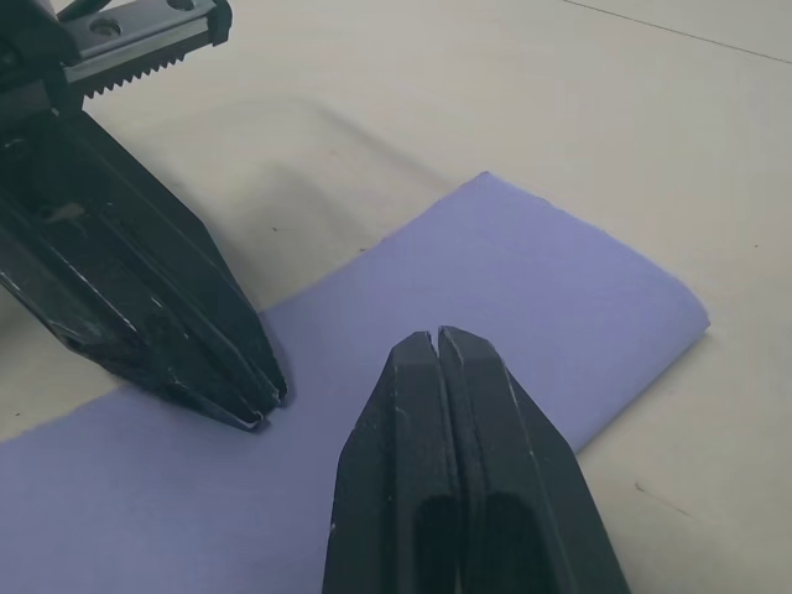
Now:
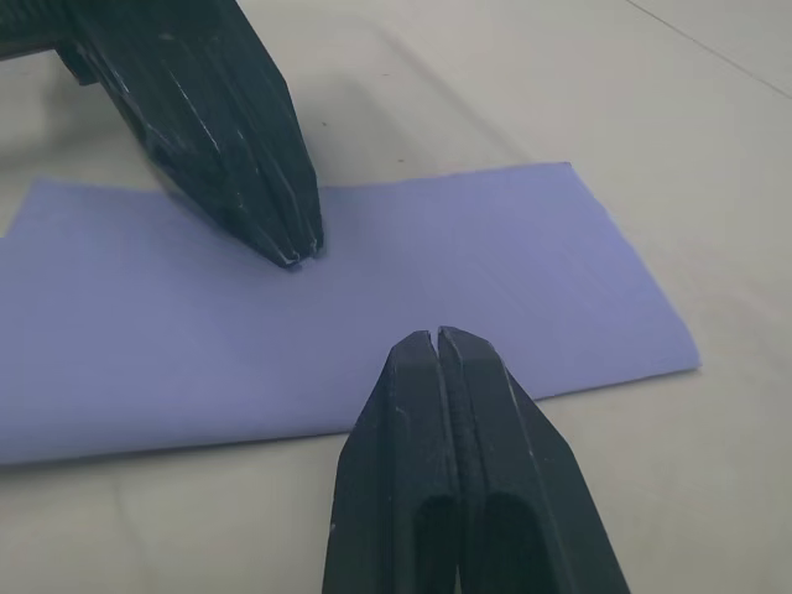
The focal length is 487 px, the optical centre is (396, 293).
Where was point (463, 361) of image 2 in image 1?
on the gripper
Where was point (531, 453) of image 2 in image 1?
on the gripper
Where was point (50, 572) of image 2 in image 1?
out of view
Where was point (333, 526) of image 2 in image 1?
on the gripper
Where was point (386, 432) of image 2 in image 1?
on the gripper
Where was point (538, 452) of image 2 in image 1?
on the gripper
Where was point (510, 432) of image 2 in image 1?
on the gripper
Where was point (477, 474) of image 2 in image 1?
on the gripper
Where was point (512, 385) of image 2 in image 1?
on the gripper
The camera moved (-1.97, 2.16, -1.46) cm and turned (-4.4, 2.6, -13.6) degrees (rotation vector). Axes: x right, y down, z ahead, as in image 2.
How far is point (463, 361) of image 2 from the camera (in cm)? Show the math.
Same point in image 1: it moves with the camera, so can't triangulate
Depth by eye: about 7.4 cm
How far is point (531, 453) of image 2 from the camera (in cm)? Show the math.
Same point in image 1: it moves with the camera, so can't triangulate
Depth by eye: about 6.2 cm
